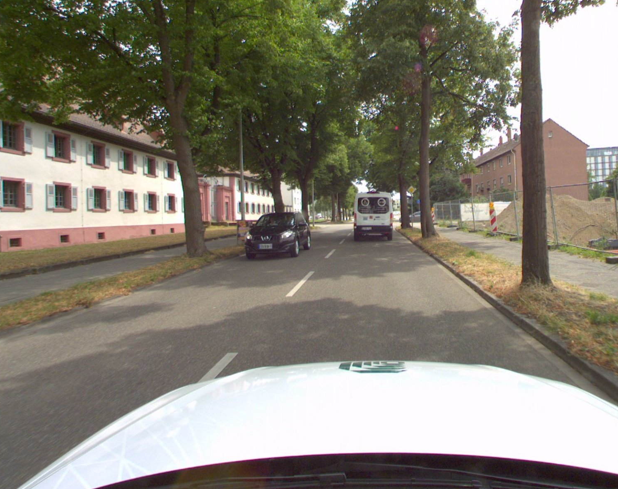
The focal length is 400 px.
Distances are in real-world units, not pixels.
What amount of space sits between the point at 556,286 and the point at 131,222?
31.8 metres

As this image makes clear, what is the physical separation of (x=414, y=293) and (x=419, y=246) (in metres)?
9.76

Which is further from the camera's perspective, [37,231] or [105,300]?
[37,231]

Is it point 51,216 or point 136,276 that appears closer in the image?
point 136,276

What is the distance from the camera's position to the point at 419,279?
8.68m

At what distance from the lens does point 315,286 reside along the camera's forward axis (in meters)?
8.31

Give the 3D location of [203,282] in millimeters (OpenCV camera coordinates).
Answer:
(-2343, 831, 9861)

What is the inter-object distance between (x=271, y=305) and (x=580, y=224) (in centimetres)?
2930

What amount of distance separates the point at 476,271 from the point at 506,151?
166 ft

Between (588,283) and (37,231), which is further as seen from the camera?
(37,231)

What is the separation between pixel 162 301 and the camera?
7.97m

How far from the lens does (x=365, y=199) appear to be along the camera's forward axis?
19.5m

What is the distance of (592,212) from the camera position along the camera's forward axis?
91.6 feet

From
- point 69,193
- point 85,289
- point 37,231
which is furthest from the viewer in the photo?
point 69,193

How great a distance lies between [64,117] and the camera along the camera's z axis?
16003mm

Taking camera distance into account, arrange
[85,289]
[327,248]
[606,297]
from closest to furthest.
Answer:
1. [606,297]
2. [85,289]
3. [327,248]

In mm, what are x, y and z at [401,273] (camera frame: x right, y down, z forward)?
(2275, 691, 9550)

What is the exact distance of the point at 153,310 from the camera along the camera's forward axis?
23.8 ft

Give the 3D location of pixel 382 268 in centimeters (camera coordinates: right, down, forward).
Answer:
(201, 62, 1057)

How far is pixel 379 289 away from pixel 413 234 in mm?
16529

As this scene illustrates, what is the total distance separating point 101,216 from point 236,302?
25349 millimetres

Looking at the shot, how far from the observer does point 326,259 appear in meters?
13.0

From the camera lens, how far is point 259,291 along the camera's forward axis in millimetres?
8211
